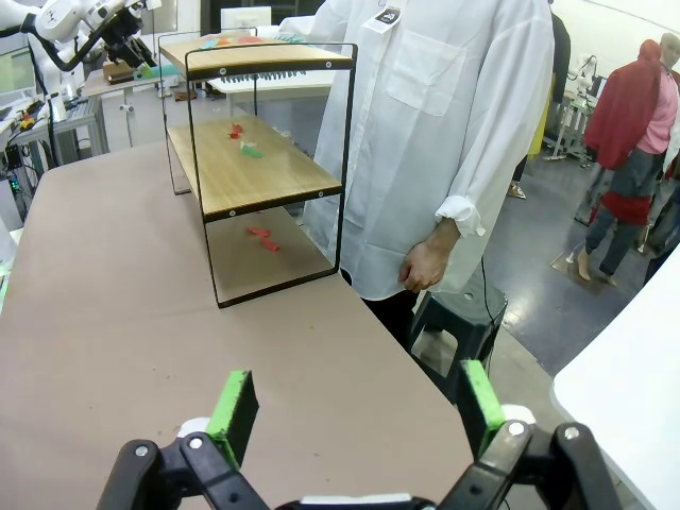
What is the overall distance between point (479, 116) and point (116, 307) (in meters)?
0.68

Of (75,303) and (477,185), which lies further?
(477,185)

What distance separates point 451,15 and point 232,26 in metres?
5.83

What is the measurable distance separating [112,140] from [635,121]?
414.8cm

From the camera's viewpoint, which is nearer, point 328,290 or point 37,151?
point 328,290

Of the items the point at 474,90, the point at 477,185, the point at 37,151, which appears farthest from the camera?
the point at 37,151

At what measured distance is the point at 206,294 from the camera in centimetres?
57.7

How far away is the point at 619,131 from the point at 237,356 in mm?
2140

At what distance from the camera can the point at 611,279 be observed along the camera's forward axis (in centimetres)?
210.4

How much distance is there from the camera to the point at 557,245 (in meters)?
2.37

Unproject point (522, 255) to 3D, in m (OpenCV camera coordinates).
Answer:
(1.148, -0.055, 2.233)

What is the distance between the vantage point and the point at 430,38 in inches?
22.28

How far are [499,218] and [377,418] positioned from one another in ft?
8.12

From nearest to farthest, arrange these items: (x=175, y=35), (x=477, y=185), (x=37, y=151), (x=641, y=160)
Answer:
(x=477, y=185), (x=641, y=160), (x=37, y=151), (x=175, y=35)

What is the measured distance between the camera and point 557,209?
9.223ft

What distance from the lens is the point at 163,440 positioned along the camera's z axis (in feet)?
1.24

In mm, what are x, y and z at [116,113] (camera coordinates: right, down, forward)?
(-2683, -1814, 3816)

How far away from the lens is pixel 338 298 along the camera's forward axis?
1.960 feet

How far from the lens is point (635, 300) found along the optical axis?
0.65 meters

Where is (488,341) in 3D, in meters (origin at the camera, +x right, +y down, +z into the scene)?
(0.548, 0.286, 1.327)

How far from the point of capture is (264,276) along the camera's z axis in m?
0.62

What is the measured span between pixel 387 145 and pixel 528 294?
1609 mm

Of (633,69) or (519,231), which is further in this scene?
(519,231)
